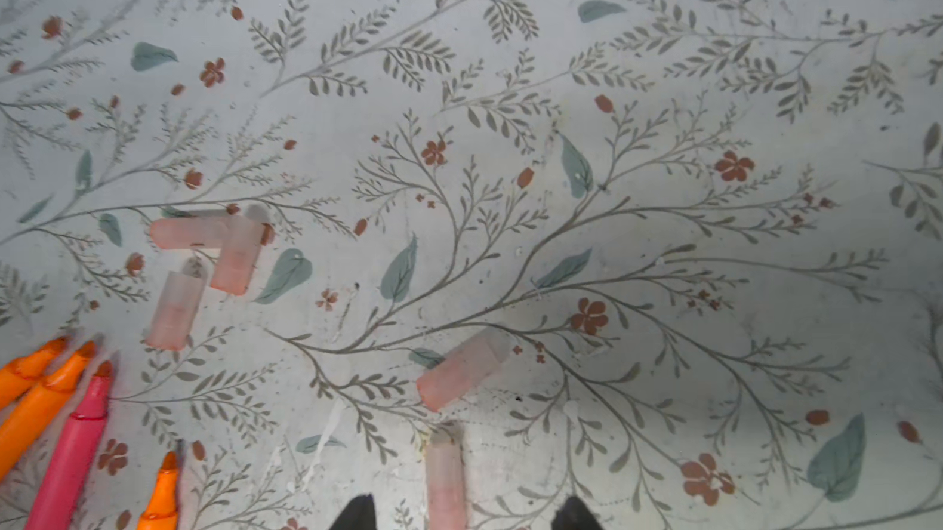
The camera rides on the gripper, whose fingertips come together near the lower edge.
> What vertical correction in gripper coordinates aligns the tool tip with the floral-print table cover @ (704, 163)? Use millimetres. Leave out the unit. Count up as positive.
54
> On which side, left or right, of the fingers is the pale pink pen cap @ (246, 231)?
left
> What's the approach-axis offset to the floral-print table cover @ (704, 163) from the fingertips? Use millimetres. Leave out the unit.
123
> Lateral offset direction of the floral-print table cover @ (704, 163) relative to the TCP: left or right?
right
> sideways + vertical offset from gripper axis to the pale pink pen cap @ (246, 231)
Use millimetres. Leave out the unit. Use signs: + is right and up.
(-106, 23)
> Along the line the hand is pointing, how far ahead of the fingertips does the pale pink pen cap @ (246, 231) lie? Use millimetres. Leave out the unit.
129
